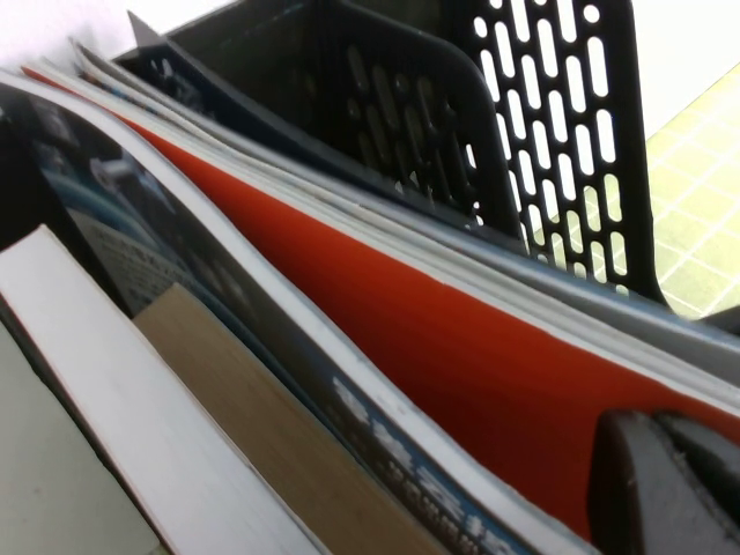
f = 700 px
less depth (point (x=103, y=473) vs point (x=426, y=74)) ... point (x=426, y=74)
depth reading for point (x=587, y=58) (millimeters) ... 281
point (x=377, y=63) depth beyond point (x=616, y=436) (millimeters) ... 153
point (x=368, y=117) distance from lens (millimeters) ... 277
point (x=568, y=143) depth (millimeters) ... 311
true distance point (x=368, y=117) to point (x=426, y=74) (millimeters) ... 40
